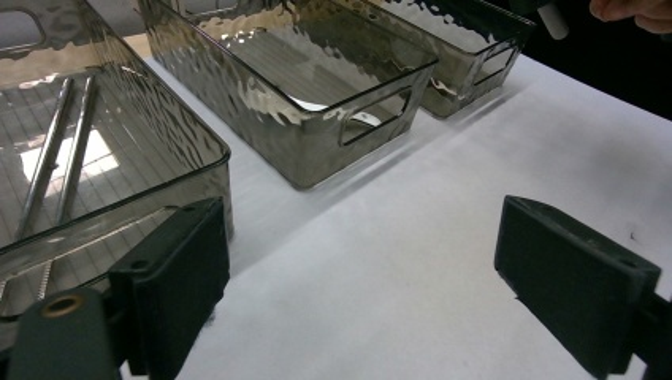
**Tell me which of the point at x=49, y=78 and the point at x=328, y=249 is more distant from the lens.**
The point at x=49, y=78.

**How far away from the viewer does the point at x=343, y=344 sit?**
199mm.

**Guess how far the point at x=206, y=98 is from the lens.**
317mm.

